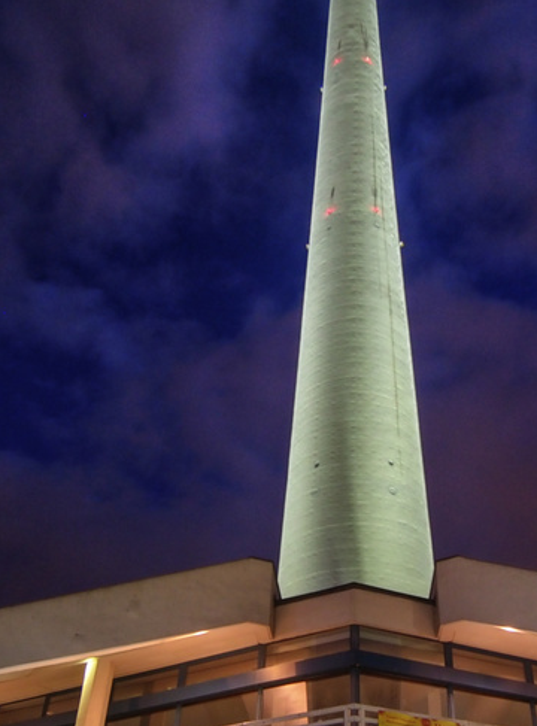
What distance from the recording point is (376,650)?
19969 millimetres

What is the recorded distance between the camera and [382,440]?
27358 millimetres

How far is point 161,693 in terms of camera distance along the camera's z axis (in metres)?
22.9

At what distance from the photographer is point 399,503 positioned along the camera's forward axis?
26.1 meters

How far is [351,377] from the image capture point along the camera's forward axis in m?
29.0

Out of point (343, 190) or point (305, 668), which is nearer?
point (305, 668)

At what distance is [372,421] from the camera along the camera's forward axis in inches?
1094

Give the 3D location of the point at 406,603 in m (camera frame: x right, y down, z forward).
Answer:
(3.51, 6.08, 20.73)

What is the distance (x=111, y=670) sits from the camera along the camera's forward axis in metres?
23.3

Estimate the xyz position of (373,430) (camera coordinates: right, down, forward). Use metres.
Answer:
(3.52, 2.24, 27.57)

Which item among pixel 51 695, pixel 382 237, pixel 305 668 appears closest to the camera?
pixel 305 668

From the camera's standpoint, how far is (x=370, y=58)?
41.6 m

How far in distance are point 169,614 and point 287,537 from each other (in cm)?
636

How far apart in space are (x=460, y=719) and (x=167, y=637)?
25.0 ft

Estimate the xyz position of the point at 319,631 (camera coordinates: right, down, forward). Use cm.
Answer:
(129, 662, 2035)

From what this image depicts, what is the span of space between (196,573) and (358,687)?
519cm

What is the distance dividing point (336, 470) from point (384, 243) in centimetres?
1088

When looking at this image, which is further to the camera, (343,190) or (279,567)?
(343,190)

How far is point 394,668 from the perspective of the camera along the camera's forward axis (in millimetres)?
19497

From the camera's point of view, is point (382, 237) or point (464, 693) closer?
point (464, 693)

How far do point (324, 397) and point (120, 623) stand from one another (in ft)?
34.9

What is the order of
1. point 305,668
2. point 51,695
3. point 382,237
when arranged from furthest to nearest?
point 382,237, point 51,695, point 305,668

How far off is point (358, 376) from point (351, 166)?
37.0 ft
